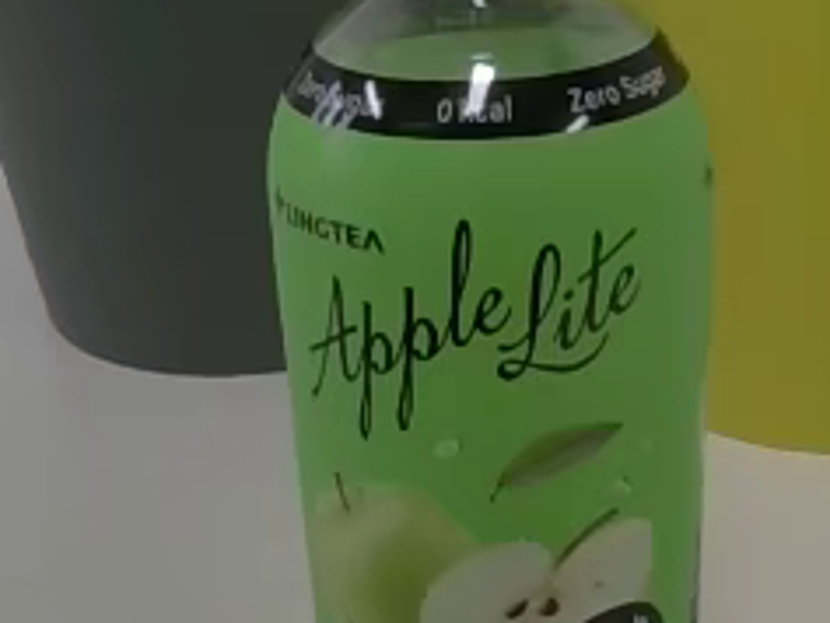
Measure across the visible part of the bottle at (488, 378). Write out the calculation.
True span ~ 5.8 cm
Edges: (288, 378), (705, 378)
Apparent span = 705 - 288 = 417 px
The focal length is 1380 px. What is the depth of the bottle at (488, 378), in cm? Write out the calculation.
Depth = focal length * true span / apparent span = 1380 * 5.8 / 417 = 19.2 cm
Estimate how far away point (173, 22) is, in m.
0.39
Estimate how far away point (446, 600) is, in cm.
19.2
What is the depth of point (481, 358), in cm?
17.5
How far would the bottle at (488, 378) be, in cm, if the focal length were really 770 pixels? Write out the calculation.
Depth = focal length * true span / apparent span = 770 * 5.8 / 417 = 10.7 cm
